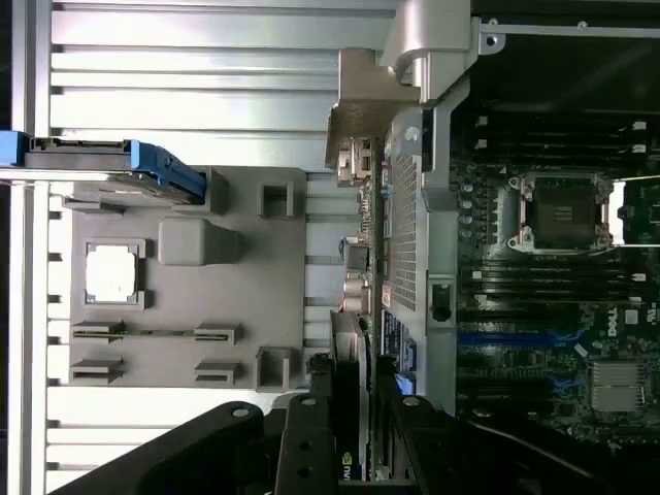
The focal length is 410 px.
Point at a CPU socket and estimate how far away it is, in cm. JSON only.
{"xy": [562, 213], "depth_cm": 37.1}
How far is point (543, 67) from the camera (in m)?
0.28
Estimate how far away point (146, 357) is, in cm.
38.1
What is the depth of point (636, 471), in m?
0.08
